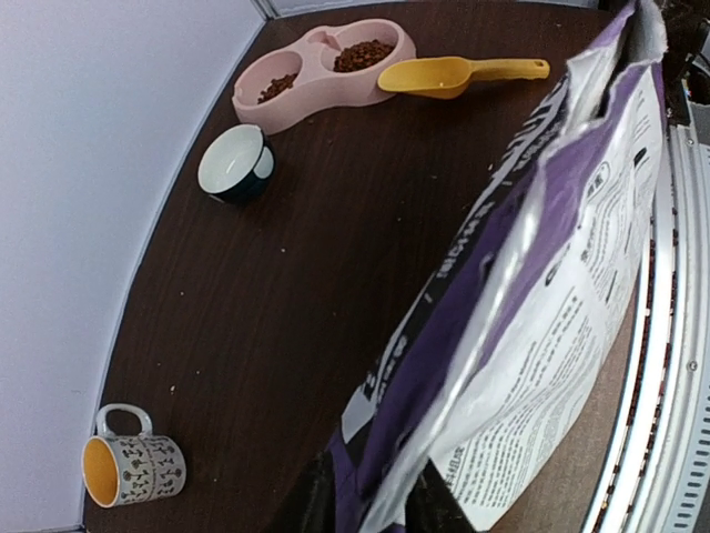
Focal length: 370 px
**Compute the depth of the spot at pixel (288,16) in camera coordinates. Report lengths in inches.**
approximately 26.7 in

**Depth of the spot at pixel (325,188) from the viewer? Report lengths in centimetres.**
approximately 47.3 cm

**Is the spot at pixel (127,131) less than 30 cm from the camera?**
no

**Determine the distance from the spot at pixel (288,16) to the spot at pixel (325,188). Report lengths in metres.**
approximately 0.519 m

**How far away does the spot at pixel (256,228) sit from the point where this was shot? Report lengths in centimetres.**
approximately 49.2 cm

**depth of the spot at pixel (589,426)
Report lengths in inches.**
approximately 11.6 in

